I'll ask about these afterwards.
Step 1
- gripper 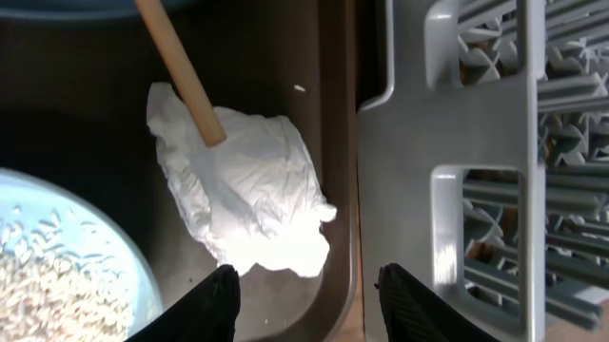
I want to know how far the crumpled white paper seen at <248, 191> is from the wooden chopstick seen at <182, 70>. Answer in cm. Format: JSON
{"answer_cm": 6.5}
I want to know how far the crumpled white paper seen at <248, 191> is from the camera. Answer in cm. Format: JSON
{"answer_cm": 14.2}
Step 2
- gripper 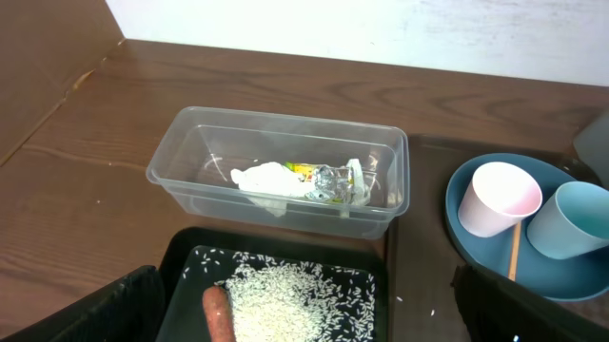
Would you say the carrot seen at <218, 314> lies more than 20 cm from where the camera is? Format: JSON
{"answer": true}
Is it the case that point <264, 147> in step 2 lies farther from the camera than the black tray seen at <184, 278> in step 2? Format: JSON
{"answer": true}
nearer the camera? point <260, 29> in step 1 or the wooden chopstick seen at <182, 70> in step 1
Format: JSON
{"answer": "wooden chopstick seen at <182, 70> in step 1"}
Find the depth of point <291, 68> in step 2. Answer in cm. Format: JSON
{"answer_cm": 64.5}
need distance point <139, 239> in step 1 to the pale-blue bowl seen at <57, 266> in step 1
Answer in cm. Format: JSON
{"answer_cm": 3.1}
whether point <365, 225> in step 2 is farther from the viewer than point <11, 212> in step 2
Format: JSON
{"answer": false}
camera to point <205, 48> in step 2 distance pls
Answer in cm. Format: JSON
{"answer_cm": 69.5}
